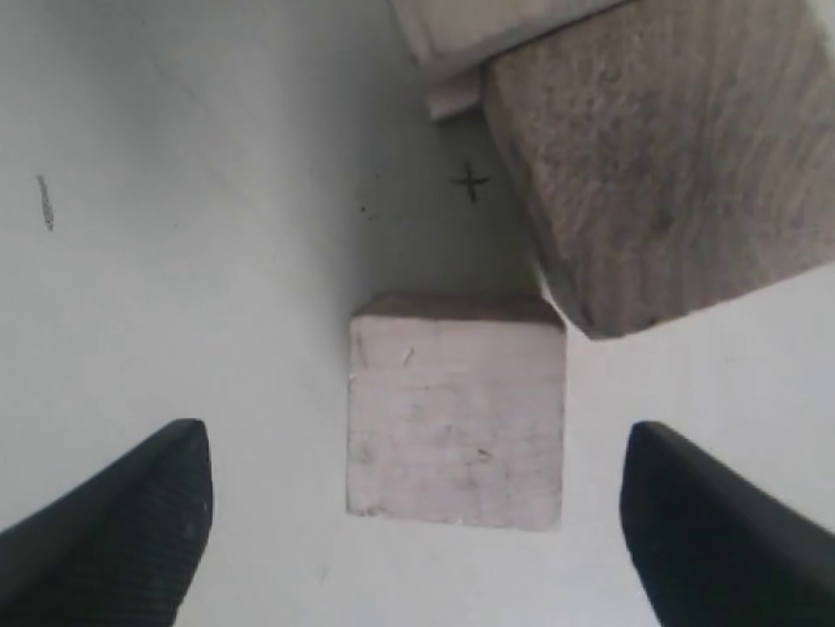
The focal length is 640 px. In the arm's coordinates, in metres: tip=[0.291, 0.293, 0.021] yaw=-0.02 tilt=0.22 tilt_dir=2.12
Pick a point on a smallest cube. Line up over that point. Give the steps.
Smallest cube: pixel (457, 410)
Spot straight below the gripper: (424, 468)
Offset right in the image ~ 0.006 m
Offset up in the image ~ 0.011 m
Image right, in the arm's axes = (cos(yaw), sin(yaw)) = (cos(-0.02), sin(-0.02)) = (1.000, -0.020)
Image up, in the arm's axes = (-sin(yaw), cos(yaw)) = (0.020, 1.000)
Move = offset right * image right + offset up * image up = 0.006 * (1.000, -0.020) + 0.011 * (0.020, 1.000) = (0.006, 0.011) m
Goal = tip + move = (0.291, 0.293) + (0.006, 0.011) = (0.297, 0.304) m
Distance to move = sqrt(0.006**2 + 0.011**2) = 0.013 m
Lined up to begin with (within 0.02 m)? 0.013 < 0.02, so yes
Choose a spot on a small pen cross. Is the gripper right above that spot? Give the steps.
Small pen cross: pixel (469, 179)
Spot straight below the gripper: (424, 468)
Offset right in the image ~ 0.005 m
Offset up in the image ~ 0.054 m
Image right, in the arm's axes = (cos(yaw), sin(yaw)) = (cos(-0.02), sin(-0.02)) = (1.000, -0.020)
Image up, in the arm's axes = (-sin(yaw), cos(yaw)) = (0.020, 1.000)
Move = offset right * image right + offset up * image up = 0.005 * (1.000, -0.020) + 0.054 * (0.020, 1.000) = (0.006, 0.054) m
Goal = tip + move = (0.291, 0.293) + (0.006, 0.054) = (0.297, 0.347) m
Distance to move = sqrt(0.006**2 + 0.054**2) = 0.054 m
Lined up (within 0.02 m)? 0.054 >= 0.02, so no
